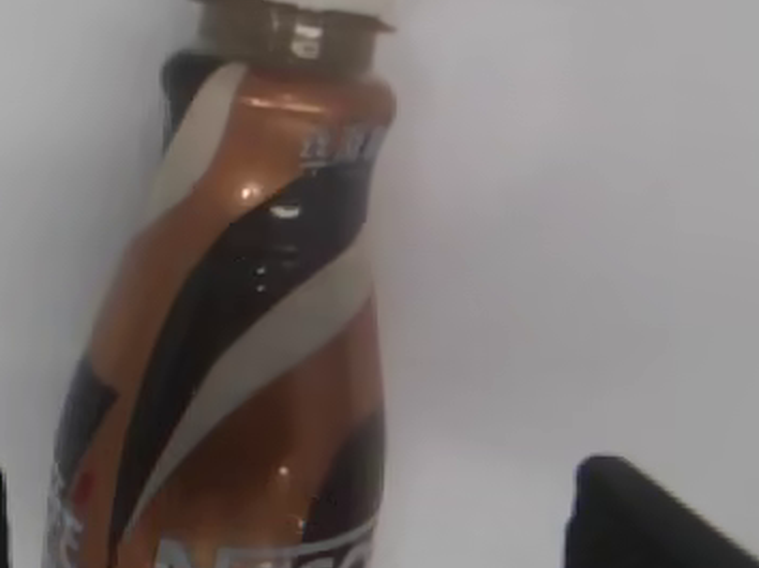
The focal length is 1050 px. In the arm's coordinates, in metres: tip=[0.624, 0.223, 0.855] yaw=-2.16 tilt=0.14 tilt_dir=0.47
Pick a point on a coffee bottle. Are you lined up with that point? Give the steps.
Coffee bottle: pixel (232, 399)
Spot straight below the gripper: (314, 389)
Gap right in the picture ≈ -0.012 m
Gap up in the picture ≈ -0.001 m
Picture right, in the arm's axes = (cos(yaw), sin(yaw)) = (cos(-2.16), sin(-2.16)) = (-0.556, -0.831)
Picture up, in the arm's axes = (-sin(yaw), cos(yaw)) = (0.831, -0.556)
Move = gap right · picture right + gap up · picture up = -0.012 · (-0.556, -0.831) + (-0.001) · (0.831, -0.556) = (0.006, 0.011) m
Target = tip + move = (0.624, 0.223) + (0.006, 0.011) = (0.630, 0.234) m
Length of the move = √(0.006² + 0.011²) = 0.013 m
Lined up (within 0.02 m)? 0.013 < 0.02, so yes
